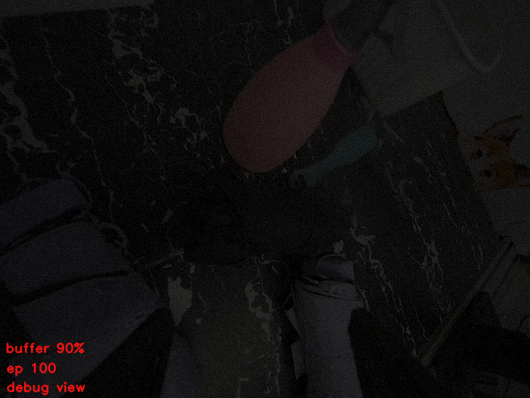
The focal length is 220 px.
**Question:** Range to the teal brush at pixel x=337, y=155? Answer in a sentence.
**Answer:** The camera sees the teal brush at pixel x=337, y=155 at a depth of 30.8 cm.

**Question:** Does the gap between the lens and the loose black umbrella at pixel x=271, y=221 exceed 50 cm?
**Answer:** nope

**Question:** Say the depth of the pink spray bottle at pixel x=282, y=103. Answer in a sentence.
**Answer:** The pink spray bottle at pixel x=282, y=103 is at a depth of 17.3 cm.

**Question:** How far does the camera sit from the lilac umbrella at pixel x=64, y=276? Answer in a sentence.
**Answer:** The lilac umbrella at pixel x=64, y=276 has a depth from the camera of 13.8 cm.

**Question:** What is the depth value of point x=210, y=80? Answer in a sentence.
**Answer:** The distance from the camera to point x=210, y=80 comes out to 26.0 cm.

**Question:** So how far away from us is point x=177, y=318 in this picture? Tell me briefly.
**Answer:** Point x=177, y=318 is at a depth of 19.9 cm.

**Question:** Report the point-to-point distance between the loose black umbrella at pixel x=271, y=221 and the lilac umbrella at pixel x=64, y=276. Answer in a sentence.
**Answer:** The real-world distance between the loose black umbrella at pixel x=271, y=221 and the lilac umbrella at pixel x=64, y=276 is approximately 14.5 cm.

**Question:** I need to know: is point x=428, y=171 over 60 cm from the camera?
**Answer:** nope

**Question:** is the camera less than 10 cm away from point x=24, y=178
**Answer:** nope

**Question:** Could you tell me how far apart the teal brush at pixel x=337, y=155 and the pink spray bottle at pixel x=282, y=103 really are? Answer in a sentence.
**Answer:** The vector from the teal brush at pixel x=337, y=155 to the pink spray bottle at pixel x=282, y=103 has a length of 16.1 cm.

